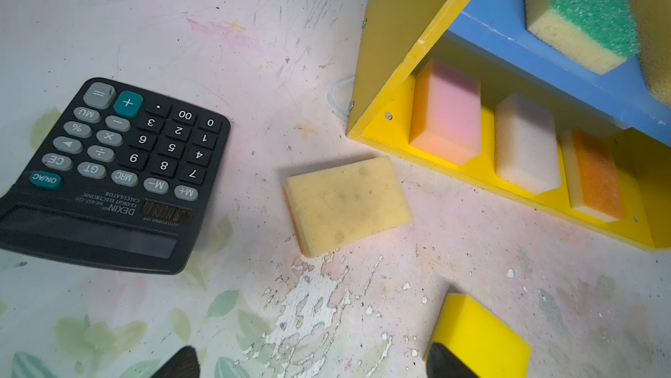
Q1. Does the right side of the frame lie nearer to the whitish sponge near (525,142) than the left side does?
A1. yes

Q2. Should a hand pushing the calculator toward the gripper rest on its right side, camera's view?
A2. no

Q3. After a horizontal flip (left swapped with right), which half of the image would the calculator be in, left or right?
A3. right

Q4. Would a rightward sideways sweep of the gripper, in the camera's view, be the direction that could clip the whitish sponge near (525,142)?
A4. yes

